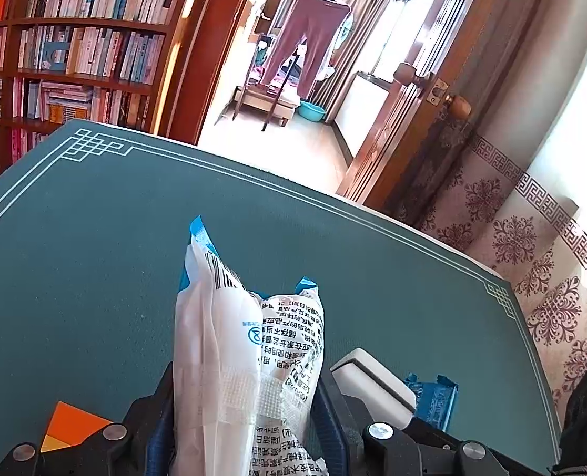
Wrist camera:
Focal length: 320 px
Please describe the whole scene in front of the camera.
A dark teal surface with a pale line border fills most of the view, with a few small items near the gripper at the bottom. Behind it are shelves full of books on the left and an open doorway with clothes hanging beyond it. A patterned cloth hangs on the right.
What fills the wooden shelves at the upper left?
Rows of books
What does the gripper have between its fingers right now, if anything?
It appears to be holding a white plastic packet with printing on it.
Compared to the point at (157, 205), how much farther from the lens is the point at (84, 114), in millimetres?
About 795 millimeters.
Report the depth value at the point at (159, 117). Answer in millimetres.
I'd estimate 1149 millimeters.
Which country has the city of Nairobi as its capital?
Kenya
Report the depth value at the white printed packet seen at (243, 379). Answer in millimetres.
Maybe 81 millimeters.
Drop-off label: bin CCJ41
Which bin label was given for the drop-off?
The drop-off bin label is CCJ41.
